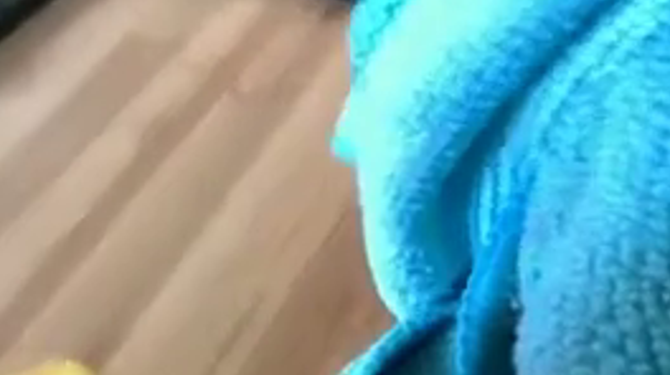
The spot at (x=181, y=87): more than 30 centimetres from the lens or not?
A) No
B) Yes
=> B)
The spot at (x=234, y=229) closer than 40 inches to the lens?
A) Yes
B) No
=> A)
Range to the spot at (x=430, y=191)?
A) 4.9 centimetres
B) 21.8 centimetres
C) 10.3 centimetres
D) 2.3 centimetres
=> C)
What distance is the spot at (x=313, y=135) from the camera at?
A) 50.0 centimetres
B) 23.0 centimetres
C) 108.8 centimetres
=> A)
